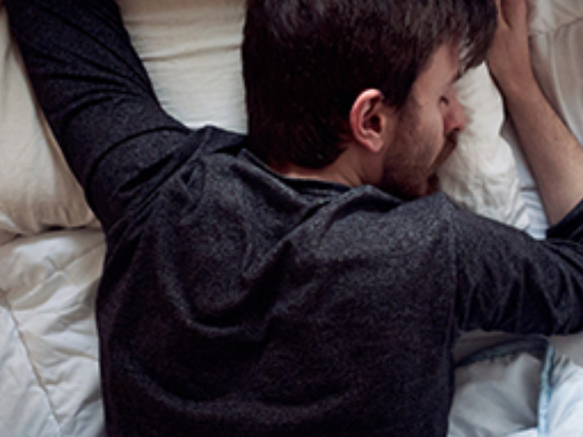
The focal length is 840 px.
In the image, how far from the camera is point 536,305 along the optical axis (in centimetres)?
85

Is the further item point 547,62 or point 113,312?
point 547,62

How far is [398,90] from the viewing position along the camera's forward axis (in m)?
0.83

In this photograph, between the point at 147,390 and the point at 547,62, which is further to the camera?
the point at 547,62

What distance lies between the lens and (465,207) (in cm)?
95

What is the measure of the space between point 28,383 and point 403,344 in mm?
428

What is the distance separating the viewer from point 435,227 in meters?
0.80

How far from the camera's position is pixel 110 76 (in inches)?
35.5

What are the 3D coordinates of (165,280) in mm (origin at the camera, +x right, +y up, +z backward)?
(-120, -59, -813)

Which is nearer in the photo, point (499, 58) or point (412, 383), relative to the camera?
point (412, 383)

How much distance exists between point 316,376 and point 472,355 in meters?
0.26

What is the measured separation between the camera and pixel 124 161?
86 cm

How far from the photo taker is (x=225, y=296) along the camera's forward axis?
31.3 inches

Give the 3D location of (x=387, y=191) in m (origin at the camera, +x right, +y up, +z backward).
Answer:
(0.10, 0.03, -0.90)

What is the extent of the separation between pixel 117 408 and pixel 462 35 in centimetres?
52

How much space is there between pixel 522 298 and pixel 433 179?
18 centimetres

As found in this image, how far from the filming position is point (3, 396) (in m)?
0.93

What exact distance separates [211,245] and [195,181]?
0.07 metres

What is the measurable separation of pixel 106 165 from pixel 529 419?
540 millimetres

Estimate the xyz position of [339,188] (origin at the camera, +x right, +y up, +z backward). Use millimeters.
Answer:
(48, 30, -838)

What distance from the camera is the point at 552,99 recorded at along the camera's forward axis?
102 cm
